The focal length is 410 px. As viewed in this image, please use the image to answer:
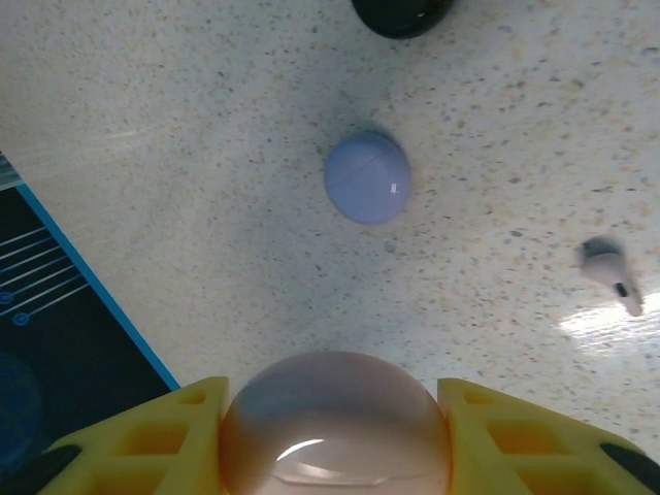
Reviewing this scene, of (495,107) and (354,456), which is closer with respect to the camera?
(354,456)

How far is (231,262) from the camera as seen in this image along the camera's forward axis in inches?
13.68

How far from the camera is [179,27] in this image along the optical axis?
0.259 m

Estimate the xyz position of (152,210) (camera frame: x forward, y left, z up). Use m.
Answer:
(0.388, 0.173, 0.039)

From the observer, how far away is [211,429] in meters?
0.072

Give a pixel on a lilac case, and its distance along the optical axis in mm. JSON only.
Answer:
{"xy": [368, 178], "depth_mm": 204}

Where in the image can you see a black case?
(402, 13)

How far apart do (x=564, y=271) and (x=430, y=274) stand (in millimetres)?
69

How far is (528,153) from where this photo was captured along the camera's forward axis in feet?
0.570

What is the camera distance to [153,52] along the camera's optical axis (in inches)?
11.22

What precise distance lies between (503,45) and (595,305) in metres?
0.123

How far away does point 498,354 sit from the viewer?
230 millimetres

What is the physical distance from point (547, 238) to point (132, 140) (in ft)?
1.097

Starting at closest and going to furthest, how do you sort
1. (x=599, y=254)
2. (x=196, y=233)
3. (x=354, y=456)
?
(x=354, y=456)
(x=599, y=254)
(x=196, y=233)

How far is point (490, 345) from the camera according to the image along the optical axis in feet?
0.756

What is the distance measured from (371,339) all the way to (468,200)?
130mm

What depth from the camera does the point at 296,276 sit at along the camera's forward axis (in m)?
0.305

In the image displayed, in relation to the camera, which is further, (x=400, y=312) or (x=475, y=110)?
(x=400, y=312)

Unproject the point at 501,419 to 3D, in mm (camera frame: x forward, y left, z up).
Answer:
(70, -30, -29)
